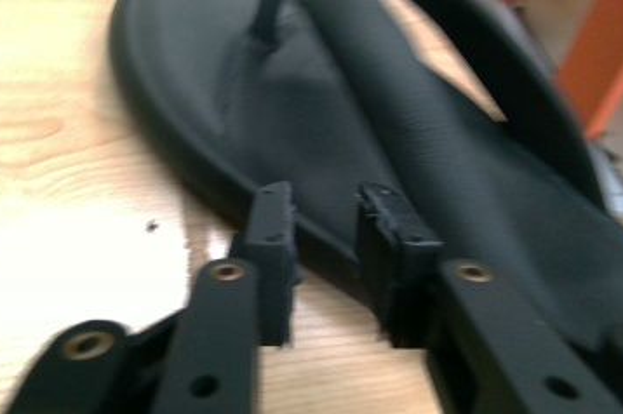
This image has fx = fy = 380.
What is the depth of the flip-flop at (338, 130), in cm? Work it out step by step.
True size ≈ 19.9 cm
Opposite edges: (118, 77), (599, 193)
Size in pixels = √((599 - 118)² + (193 - 77)²) = 495 px
Depth = focal length × true size / size in pixels = 380 × 19.9 / 495 = 15.3 cm
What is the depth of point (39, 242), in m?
0.12
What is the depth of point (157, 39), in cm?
14.5
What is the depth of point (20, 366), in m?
0.11
